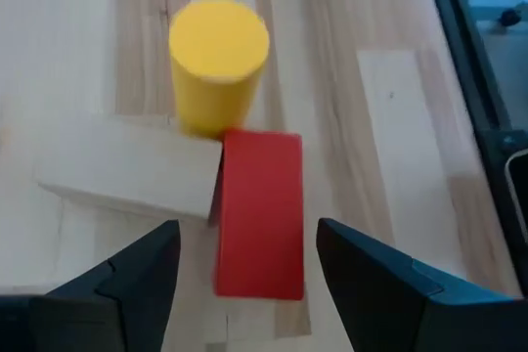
Judging by the photo, is the plain wood bar left of the gripper fingertips or right of them?
[1] left
[2] right

1

If the red arch block seen at 260,213 stays put, which way does the plain wood bar go to reach it, right or left?
[1] right
[2] left

1

Relative to the yellow cylinder, which way is the plain wood bar in the photo: right or left?
[1] left
[2] right

1

Which way does the plain wood bar have to go in the picture to reach the yellow cylinder? Up or down?
[1] down
[2] up

2

In the camera image, is the red arch block seen at 260,213 up or down from the yellow cylinder?
[1] down
[2] up

1

